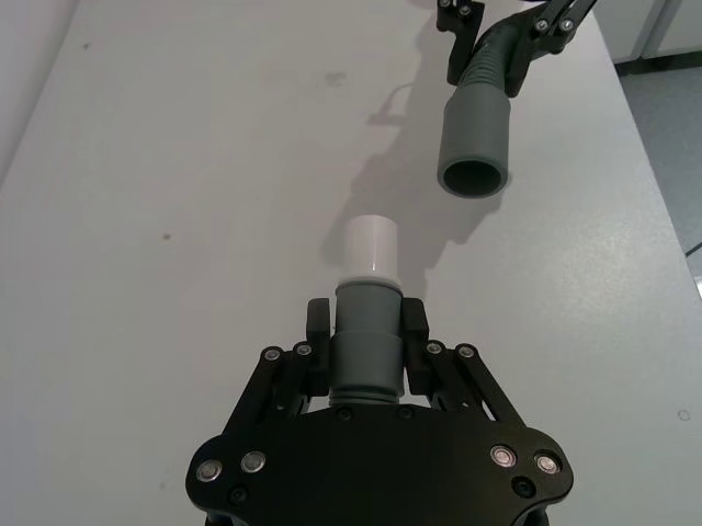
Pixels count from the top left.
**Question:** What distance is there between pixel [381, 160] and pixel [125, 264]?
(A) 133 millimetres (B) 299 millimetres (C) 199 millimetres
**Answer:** C

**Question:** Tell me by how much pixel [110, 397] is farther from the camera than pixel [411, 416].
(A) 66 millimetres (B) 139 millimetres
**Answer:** B

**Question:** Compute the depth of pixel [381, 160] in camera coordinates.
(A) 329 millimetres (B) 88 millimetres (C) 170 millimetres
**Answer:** A

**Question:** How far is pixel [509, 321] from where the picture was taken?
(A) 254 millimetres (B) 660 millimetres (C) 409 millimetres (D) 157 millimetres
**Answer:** A

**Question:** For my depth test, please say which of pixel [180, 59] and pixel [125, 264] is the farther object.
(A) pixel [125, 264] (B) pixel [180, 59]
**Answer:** B

